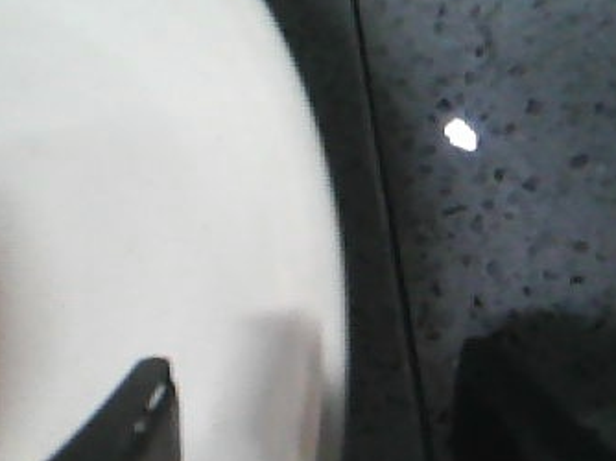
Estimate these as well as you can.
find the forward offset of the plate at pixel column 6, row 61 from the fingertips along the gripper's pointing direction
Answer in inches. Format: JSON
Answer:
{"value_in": 3}
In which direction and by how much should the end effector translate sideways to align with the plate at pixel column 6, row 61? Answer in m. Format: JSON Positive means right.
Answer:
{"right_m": -0.06}
